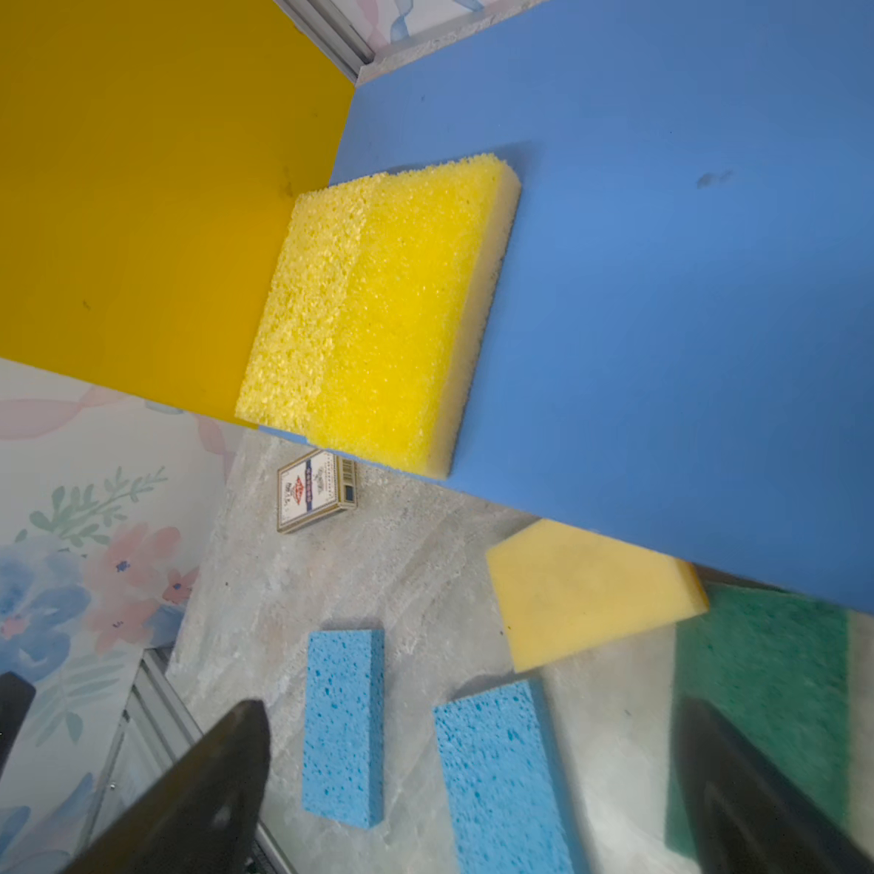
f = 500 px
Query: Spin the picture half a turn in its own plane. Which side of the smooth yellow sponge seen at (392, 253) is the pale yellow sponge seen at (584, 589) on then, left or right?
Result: Left.
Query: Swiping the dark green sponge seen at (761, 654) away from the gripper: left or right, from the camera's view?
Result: Right.
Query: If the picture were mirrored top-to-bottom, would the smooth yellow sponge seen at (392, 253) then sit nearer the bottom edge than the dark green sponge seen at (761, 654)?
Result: Yes.
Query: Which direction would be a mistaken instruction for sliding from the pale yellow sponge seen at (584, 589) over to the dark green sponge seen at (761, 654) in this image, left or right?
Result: Left.
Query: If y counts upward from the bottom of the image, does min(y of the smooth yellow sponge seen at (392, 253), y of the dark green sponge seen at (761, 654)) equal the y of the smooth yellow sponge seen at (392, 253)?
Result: No.
